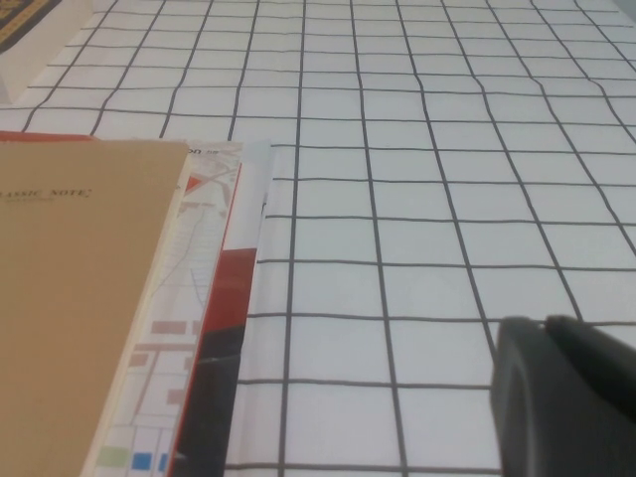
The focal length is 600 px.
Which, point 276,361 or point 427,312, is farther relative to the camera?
point 427,312

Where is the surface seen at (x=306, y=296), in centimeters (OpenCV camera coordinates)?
(-0.2, 2.5, 29.6)

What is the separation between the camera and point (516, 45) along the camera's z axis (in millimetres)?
530

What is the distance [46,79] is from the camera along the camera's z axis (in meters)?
0.468

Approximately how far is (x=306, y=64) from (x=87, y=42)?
192 mm

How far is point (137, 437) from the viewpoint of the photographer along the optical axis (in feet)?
0.734

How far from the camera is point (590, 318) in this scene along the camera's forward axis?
28.8cm

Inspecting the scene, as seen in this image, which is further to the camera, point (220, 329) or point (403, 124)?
point (403, 124)

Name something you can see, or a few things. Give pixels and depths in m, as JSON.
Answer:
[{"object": "tan notebook", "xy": [70, 299], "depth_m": 0.266}]

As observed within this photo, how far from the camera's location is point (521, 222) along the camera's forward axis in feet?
1.128

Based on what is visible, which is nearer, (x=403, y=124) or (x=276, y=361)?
(x=276, y=361)

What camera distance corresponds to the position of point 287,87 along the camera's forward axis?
1.522 feet

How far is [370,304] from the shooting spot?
0.293m

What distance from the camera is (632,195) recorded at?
1.197ft

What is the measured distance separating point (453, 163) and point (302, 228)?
0.118 metres

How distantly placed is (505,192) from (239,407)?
0.698ft

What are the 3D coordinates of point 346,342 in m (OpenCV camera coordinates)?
(0.017, 0.045, 0.275)

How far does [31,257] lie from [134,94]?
20.5 centimetres
